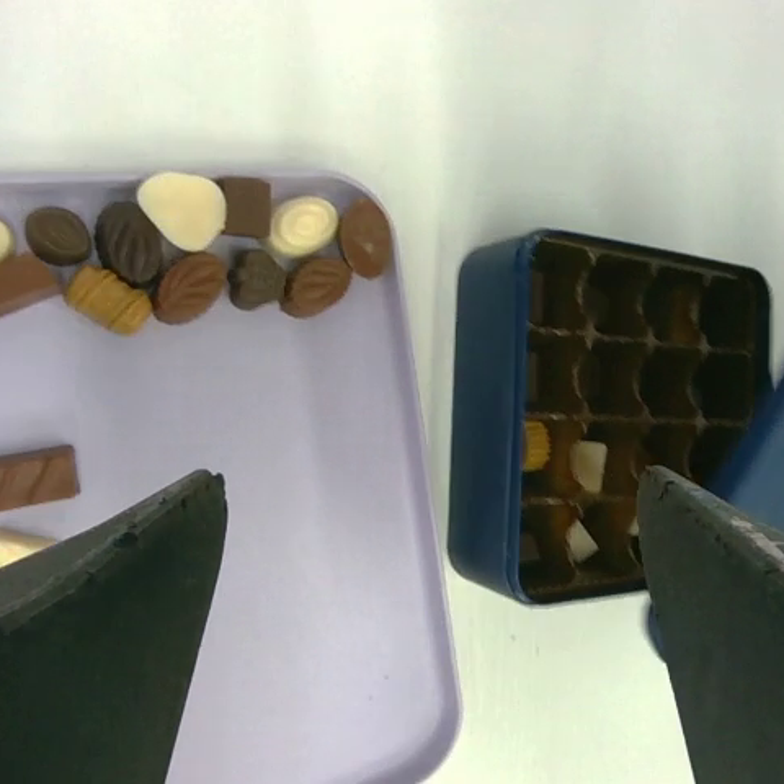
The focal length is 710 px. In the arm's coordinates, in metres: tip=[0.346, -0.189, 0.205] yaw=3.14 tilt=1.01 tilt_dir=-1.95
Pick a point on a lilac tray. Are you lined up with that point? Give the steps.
Lilac tray: at (257, 396)
Where the gripper would land if it went straight down: (218, 448)
Gap right in the image ≈ 0.017 m
Gap up in the image ≈ 0.023 m
Image right, in the arm's axes = (cos(yaw), sin(yaw)) = (cos(3.14), sin(3.14)) = (-1.000, 0.002)
Image up, in the arm's axes = (-sin(yaw), cos(yaw)) = (-0.002, -1.000)
Move = gap right * image right + gap up * image up = 0.017 * (-1.000, 0.002) + 0.023 * (-0.002, -1.000) = (-0.017, -0.023) m
Target = tip + move = (0.346, -0.189) + (-0.017, -0.023) = (0.329, -0.212) m
Distance to move = sqrt((-0.017)^2 + (-0.023)^2) = 0.029 m
Lined up (within 0.02 m)? 0.029 >= 0.02, so no
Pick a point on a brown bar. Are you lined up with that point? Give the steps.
Brown bar: at (26, 477)
Where the gripper would land if it went straight down: (218, 448)
Gap right in the image ≈ -0.075 m
Gap up in the image ≈ -0.008 m
Image right, in the arm's axes = (cos(yaw), sin(yaw)) = (cos(3.14), sin(3.14)) = (-1.000, 0.002)
Image up, in the arm's axes = (-sin(yaw), cos(yaw)) = (-0.002, -1.000)
Move = gap right * image right + gap up * image up = -0.075 * (-1.000, 0.002) + (-0.008) * (-0.002, -1.000) = (0.075, 0.008) m
Target = tip + move = (0.346, -0.189) + (0.075, 0.008) = (0.421, -0.181) m
Distance to move = sqrt(0.075^2 + 0.008^2) = 0.075 m
Lined up (within 0.02 m)? 0.075 >= 0.02, so no
